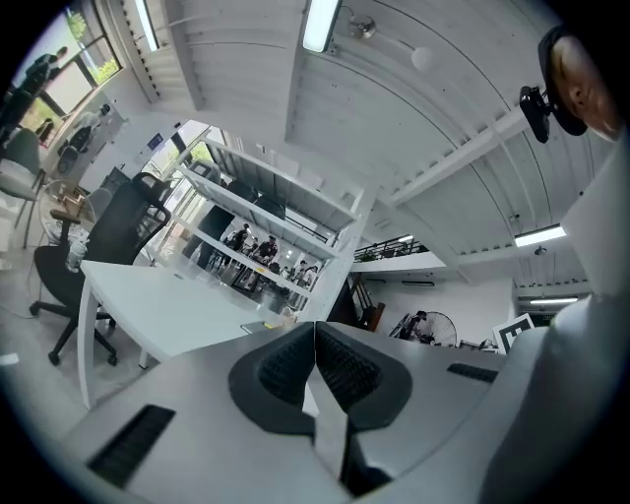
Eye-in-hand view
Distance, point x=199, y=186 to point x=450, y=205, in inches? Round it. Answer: That's roughly 139 inches.
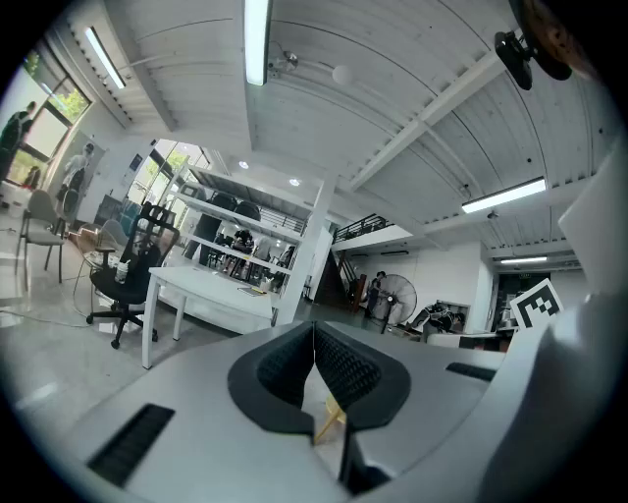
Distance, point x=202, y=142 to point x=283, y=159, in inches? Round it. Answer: That's roughly 69 inches.
